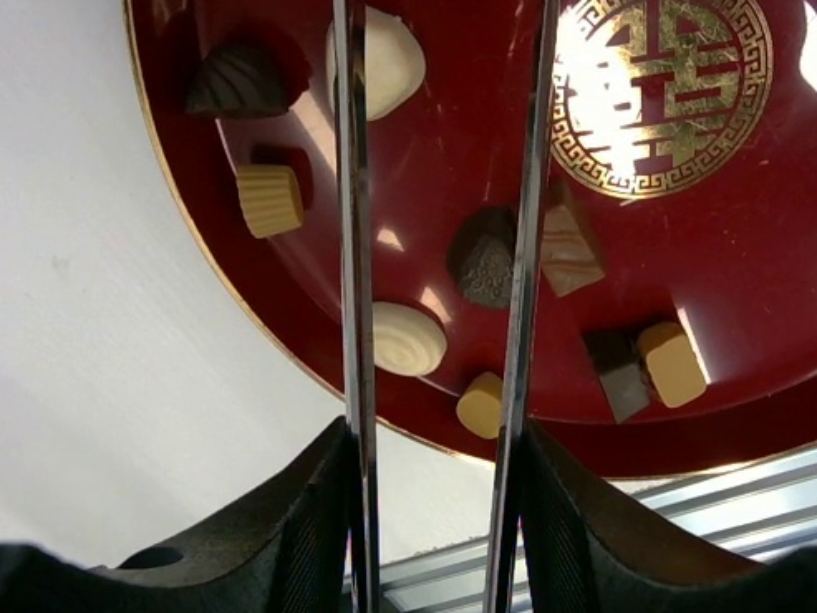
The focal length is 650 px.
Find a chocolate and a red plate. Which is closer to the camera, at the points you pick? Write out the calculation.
Chocolate: pixel (236, 85), depth ≈ 18.7 cm
Red plate: pixel (733, 227), depth ≈ 22.7 cm
Compare the depths: 18.7 < 22.7
Closer to the camera: chocolate
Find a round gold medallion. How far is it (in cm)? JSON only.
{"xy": [663, 65], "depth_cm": 19.6}
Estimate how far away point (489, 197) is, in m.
0.23
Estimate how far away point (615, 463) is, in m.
0.27
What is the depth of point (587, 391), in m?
0.27
